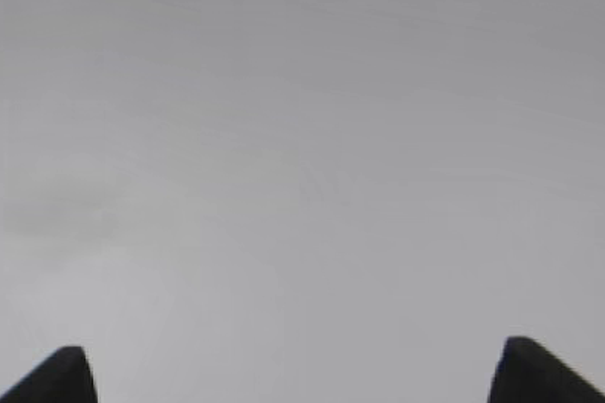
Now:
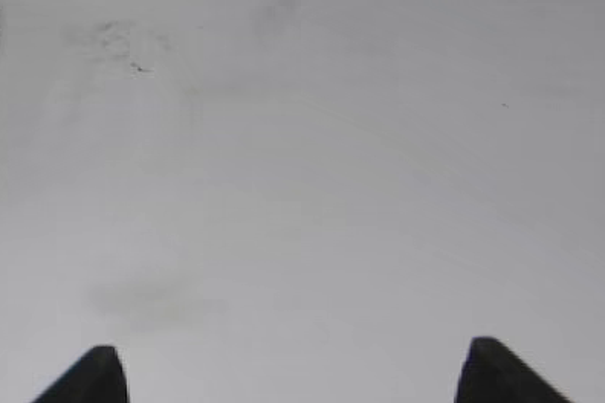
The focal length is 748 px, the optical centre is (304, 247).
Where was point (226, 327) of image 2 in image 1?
[166, 234]
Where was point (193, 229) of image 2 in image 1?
[113, 120]
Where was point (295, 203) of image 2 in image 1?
[228, 74]
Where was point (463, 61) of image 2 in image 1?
out of view
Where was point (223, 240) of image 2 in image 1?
[150, 130]
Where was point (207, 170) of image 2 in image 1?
[119, 41]
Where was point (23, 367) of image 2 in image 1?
out of view
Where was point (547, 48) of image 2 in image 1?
out of view
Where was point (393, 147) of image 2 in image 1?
out of view
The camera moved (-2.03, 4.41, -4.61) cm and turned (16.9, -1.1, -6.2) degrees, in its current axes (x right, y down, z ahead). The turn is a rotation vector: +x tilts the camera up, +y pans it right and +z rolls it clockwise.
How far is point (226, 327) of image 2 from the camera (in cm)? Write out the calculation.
Match in image 1: (166, 234)
Lens distortion: small
With the camera's turn undone = (166, 234) rotated by (-16.9, 1.1, 6.2) degrees = (166, 444)
Parallax in y = 444 - 327 = 117 px
Pixels from centre = 444 - 247 = 197 px
Depth = (focal length × move down - pixels from centre × move ahead) / parallax = (748 × 4.41 - 197 × (-4.61)) / 117 = (3298.68 - (-908.17)) / 117 = 4206.85 / 117 = 36.0 cm
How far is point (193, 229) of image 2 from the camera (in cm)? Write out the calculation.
Match in image 1: (113, 120)
Lens distortion: small
With the camera's turn undone = (113, 120) rotated by (-16.9, 1.1, 6.2) degrees = (133, 323)
Parallax in y = 323 - 229 = 94 px
Pixels from centre = 323 - 247 = 76 px
Depth = (focal length × move down - pixels from centre × move ahead) / parallax = (748 × 4.41 - 76 × (-4.61)) / 94 = (3298.68 - (-350.36)) / 94 = 3649.04 / 94 = 38.8 cm
